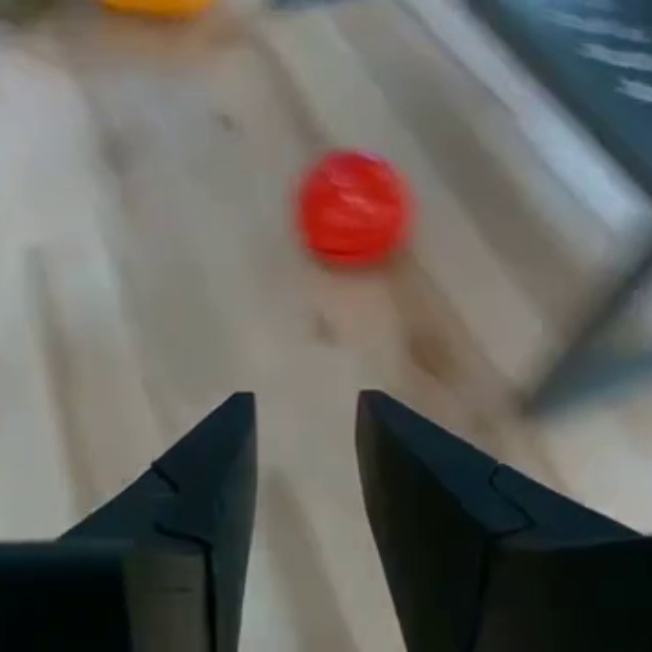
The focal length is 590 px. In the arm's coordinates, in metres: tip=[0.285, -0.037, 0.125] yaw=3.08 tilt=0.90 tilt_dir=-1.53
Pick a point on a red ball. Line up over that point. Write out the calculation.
Red ball: pixel (352, 192)
Where the gripper would land: (335, 550)
Error right in the picture ≈ 0.017 m
Error up in the picture ≈ 0.143 m
Picture right, in the arm's axes = (cos(yaw), sin(yaw)) = (cos(3.08), sin(3.08)) = (-0.998, 0.062)
Picture up, in the arm's axes = (-sin(yaw), cos(yaw)) = (-0.062, -0.998)
Move = error right · picture right + error up · picture up = 0.017 · (-0.998, 0.062) + 0.143 · (-0.062, -0.998) = (-0.026, -0.142) m
Target = tip + move = (0.285, -0.037) + (-0.026, -0.142) = (0.259, -0.179) m
Length of the move = √((-0.026)² + (-0.142)²) = 0.144 m
Already lined up (within 0.02 m)? 0.144 ≥ 0.02, so no
